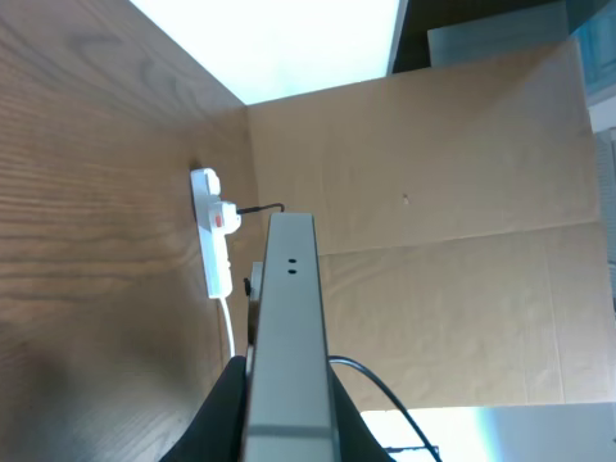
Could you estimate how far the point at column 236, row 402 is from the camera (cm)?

About 7.0 centimeters

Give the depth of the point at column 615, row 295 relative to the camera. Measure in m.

About 2.857 meters

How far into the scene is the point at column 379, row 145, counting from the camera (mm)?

About 1015 millimeters

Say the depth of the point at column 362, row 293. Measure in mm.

About 1029 millimeters

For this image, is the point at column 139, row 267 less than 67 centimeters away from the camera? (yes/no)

Yes

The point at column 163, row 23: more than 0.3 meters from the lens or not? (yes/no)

Yes

